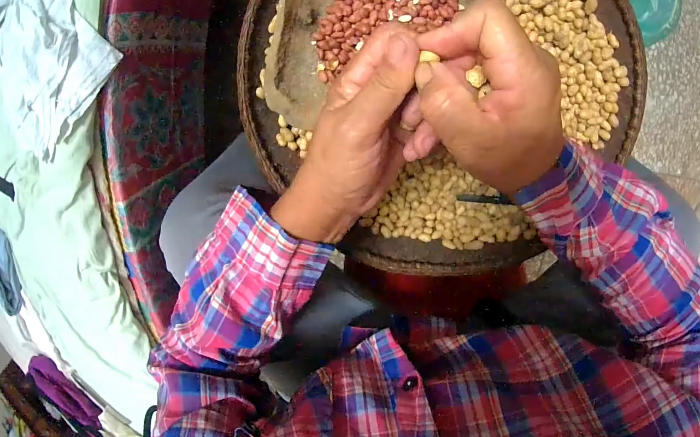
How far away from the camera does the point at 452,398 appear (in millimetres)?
213

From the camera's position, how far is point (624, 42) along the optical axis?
0.25 meters

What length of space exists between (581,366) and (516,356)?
2.45 inches

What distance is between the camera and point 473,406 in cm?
19.9

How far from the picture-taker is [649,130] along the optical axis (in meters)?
0.54

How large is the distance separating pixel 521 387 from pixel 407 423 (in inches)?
3.57

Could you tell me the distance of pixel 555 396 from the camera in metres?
0.18

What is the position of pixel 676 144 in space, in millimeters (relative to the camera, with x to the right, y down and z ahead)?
(809, -177, 526)

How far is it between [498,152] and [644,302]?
16.9cm

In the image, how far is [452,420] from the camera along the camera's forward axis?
0.658ft

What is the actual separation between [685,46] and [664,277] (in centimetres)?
77.4

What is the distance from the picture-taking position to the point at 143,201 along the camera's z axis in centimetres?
32.1

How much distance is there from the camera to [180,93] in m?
0.35

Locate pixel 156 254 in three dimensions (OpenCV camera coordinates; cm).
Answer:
(-22.9, 4.4, 34.4)

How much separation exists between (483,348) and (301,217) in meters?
0.20

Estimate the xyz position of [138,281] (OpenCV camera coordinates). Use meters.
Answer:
(-0.250, 0.075, 0.329)

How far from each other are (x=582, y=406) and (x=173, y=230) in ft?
1.23

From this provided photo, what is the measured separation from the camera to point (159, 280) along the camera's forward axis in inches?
13.78
